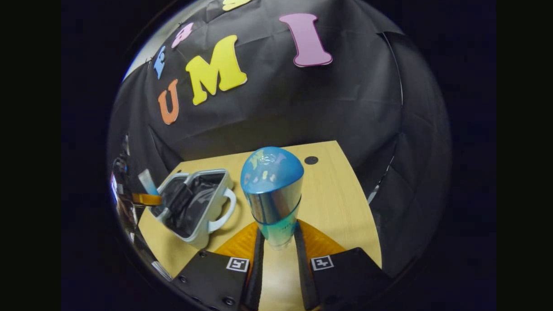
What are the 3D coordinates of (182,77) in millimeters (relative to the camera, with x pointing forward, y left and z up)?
(617, 536, 525)

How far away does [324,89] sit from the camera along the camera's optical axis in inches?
23.68

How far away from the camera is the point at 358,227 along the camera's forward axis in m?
0.296

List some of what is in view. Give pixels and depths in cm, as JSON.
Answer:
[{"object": "suitcase", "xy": [201, 237], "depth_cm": 31.7}, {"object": "bottle", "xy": [272, 185], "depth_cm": 6.5}, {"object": "tabletop", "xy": [311, 160], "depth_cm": 61.6}, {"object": "table", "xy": [337, 203], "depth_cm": 38.6}]

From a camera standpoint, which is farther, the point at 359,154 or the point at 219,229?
the point at 359,154

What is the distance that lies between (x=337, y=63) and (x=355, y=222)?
2.340 feet

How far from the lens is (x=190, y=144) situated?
2.827 feet

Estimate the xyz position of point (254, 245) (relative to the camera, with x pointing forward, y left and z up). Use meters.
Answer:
(0.090, 0.016, -0.074)

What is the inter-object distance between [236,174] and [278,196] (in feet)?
1.992

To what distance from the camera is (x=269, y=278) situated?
0.740 ft

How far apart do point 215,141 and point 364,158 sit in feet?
2.912

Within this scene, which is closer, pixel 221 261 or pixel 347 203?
pixel 221 261

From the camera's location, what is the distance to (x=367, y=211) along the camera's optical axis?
331 mm

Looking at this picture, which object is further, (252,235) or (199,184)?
(199,184)

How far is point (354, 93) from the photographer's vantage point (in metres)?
0.588

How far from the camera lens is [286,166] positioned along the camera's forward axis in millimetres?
71

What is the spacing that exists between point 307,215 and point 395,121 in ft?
2.505

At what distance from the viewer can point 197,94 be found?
0.668m
